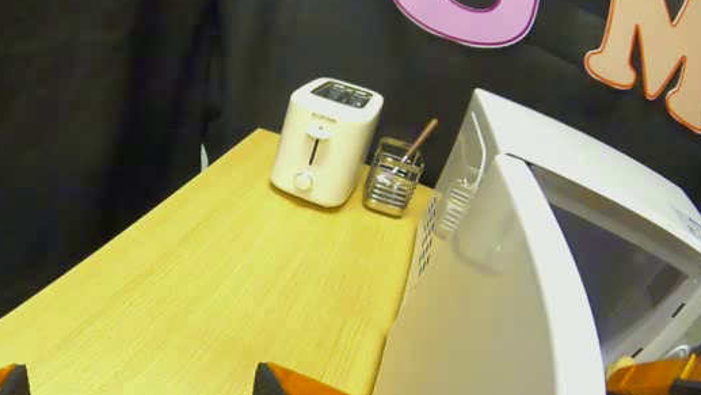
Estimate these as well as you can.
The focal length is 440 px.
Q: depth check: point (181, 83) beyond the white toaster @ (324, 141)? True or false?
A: True
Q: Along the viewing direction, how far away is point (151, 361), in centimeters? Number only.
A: 32.6
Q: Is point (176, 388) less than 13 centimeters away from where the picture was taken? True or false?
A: False
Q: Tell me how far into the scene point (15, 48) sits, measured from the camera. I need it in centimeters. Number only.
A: 35.7
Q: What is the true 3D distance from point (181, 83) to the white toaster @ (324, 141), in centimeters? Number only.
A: 37.6
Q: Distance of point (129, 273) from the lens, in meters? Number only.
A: 0.402
